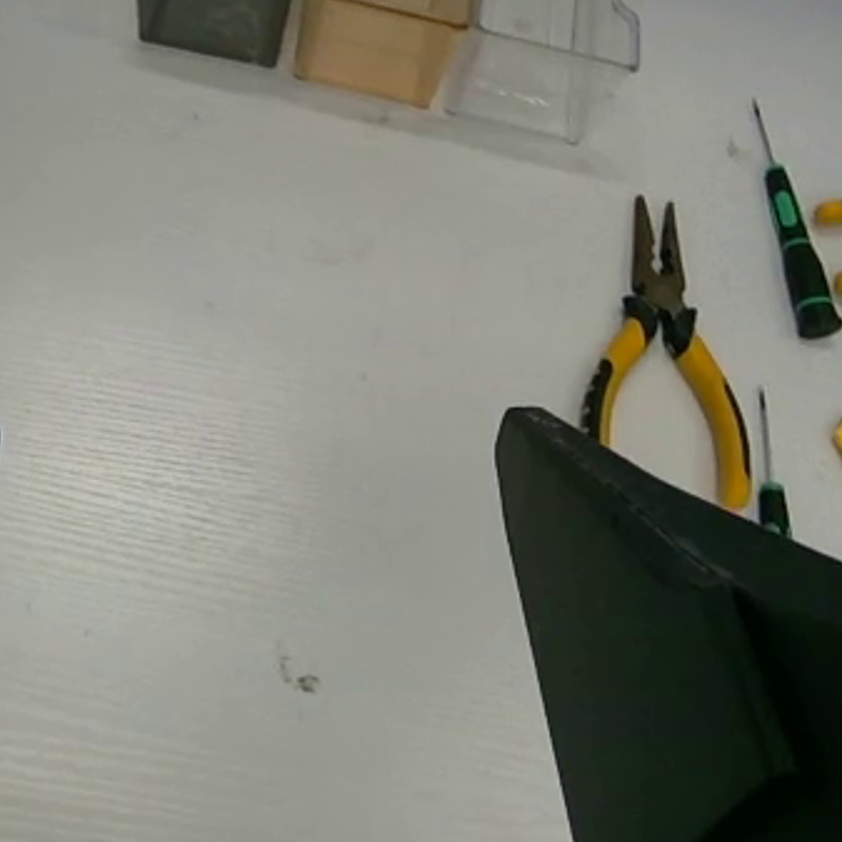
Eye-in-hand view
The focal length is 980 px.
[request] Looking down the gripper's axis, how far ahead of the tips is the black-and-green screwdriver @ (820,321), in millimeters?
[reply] Approximately 203 millimeters
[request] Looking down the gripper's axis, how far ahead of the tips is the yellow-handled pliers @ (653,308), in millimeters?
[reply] Approximately 206 millimeters
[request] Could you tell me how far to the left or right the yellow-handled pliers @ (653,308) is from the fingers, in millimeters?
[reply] Right: 176 millimeters
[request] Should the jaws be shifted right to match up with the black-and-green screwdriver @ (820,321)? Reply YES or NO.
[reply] YES
